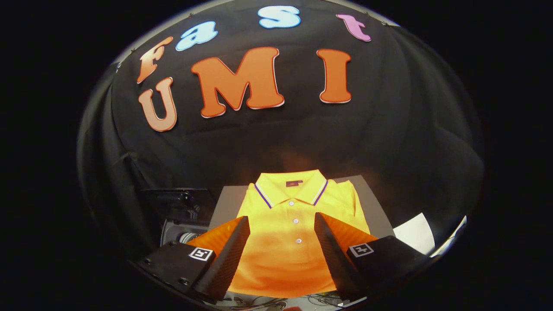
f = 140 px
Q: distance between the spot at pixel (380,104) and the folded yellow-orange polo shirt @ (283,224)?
812 mm.
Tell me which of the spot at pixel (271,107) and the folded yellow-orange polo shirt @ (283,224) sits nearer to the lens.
The folded yellow-orange polo shirt @ (283,224).
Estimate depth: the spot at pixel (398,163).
798 mm.
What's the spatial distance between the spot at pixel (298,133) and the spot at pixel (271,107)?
195 mm.
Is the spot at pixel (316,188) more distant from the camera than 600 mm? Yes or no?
No.
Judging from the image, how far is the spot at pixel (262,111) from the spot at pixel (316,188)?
470 mm.
